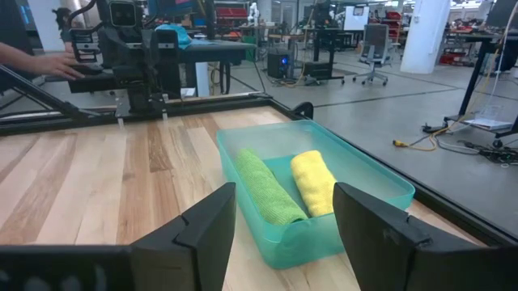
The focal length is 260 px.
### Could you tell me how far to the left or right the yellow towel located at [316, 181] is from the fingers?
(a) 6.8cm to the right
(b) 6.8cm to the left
a

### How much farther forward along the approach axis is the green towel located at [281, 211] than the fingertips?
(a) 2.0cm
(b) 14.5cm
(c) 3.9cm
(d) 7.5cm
b

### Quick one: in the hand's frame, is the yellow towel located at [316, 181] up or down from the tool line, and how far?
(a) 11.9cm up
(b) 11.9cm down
b

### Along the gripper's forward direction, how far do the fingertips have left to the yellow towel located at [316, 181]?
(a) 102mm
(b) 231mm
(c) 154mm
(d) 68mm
b

